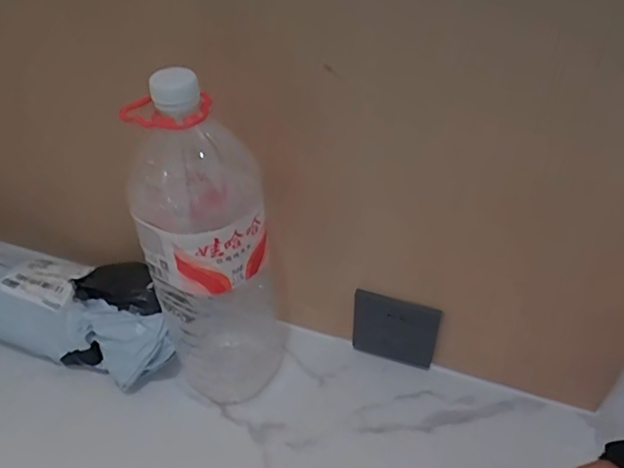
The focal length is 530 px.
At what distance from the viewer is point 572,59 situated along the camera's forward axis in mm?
239

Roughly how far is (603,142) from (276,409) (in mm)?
373

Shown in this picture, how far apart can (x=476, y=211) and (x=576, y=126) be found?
0.499ft

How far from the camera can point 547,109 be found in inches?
11.93

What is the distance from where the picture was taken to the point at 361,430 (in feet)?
1.68

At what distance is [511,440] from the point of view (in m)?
0.51

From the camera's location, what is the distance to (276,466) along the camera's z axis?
484 mm

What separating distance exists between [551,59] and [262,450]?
41.0 cm

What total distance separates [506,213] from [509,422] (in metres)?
0.22

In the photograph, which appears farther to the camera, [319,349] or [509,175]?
[319,349]

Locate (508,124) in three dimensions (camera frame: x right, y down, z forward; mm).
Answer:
(124, -69, 336)

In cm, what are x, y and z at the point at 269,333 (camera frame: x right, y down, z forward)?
(-4.8, 11.2, 59.6)

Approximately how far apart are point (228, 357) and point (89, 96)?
298 millimetres

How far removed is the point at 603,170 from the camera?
35.3cm

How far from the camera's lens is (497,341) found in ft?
1.88

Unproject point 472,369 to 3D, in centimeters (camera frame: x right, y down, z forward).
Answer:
(18.4, 15.5, 60.7)

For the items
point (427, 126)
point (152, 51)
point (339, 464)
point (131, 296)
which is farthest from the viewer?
point (131, 296)

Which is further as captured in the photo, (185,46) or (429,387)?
(429,387)

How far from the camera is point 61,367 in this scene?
557mm

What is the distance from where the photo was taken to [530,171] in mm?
378

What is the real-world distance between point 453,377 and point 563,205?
231 millimetres

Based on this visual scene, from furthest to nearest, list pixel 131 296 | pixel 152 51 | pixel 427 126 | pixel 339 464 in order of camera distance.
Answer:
pixel 131 296, pixel 339 464, pixel 152 51, pixel 427 126
